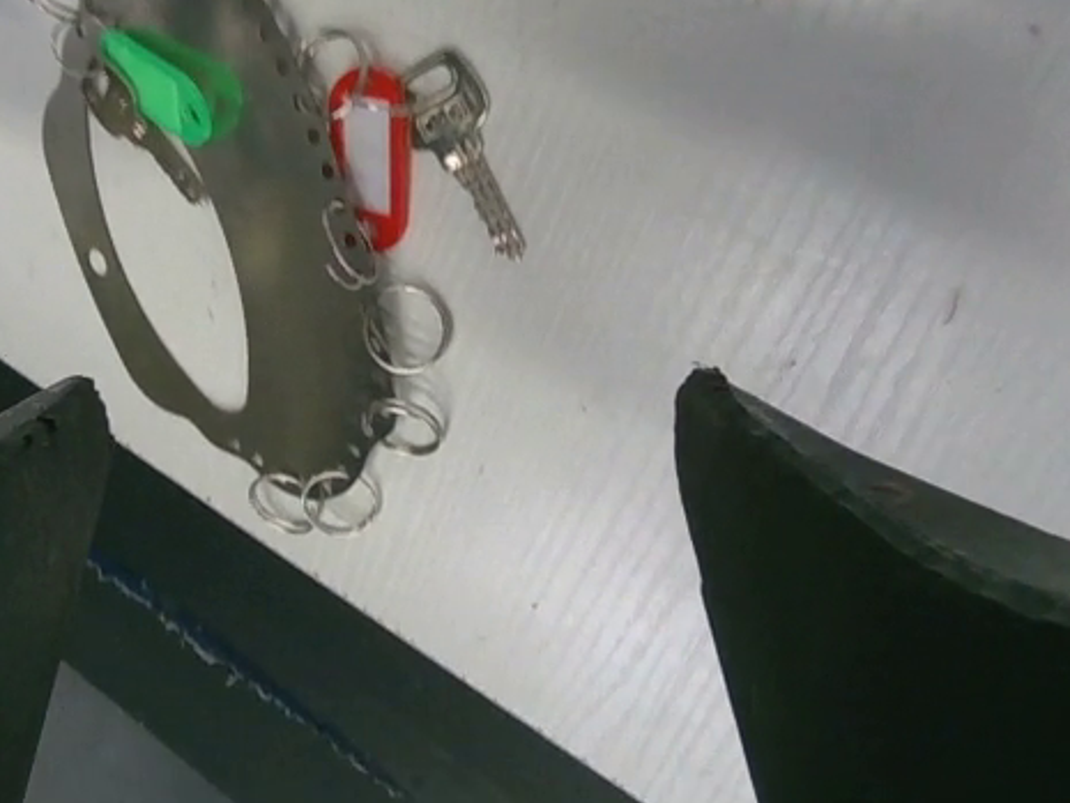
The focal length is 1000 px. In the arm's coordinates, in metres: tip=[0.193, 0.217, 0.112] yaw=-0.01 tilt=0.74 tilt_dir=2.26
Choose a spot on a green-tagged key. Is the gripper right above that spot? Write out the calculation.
Green-tagged key: at (182, 81)
Going straight down, the gripper lands at: (614, 226)
Error right in the picture ≈ -0.119 m
Error up in the picture ≈ 0.027 m
Picture right, in the arm's axes = (cos(yaw), sin(yaw)) = (cos(-0.01), sin(-0.01)) = (1.000, -0.010)
Picture up, in the arm's axes = (-sin(yaw), cos(yaw)) = (0.010, 1.000)
Move = error right × picture right + error up × picture up = -0.119 × (1.000, -0.010) + 0.027 × (0.010, 1.000) = (-0.119, 0.028) m
Goal = tip + move = (0.193, 0.217) + (-0.119, 0.028) = (0.074, 0.245) m
Distance to move = √((-0.119)² + 0.028²) = 0.122 m
Lined up (within 0.02 m)? 0.122 ≥ 0.02, so no
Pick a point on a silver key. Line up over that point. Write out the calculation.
Silver key: at (113, 109)
Going straight down, the gripper lands at: (614, 226)
Error right in the picture ≈ -0.155 m
Error up in the picture ≈ 0.015 m
Picture right, in the arm's axes = (cos(yaw), sin(yaw)) = (cos(-0.01), sin(-0.01)) = (1.000, -0.010)
Picture up, in the arm's axes = (-sin(yaw), cos(yaw)) = (0.010, 1.000)
Move = error right × picture right + error up × picture up = -0.155 × (1.000, -0.010) + 0.015 × (0.010, 1.000) = (-0.155, 0.017) m
Goal = tip + move = (0.193, 0.217) + (-0.155, 0.017) = (0.038, 0.234) m
Distance to move = √((-0.155)² + 0.017²) = 0.156 m
Lined up already (within 0.02 m)? 0.156 ≥ 0.02, so no
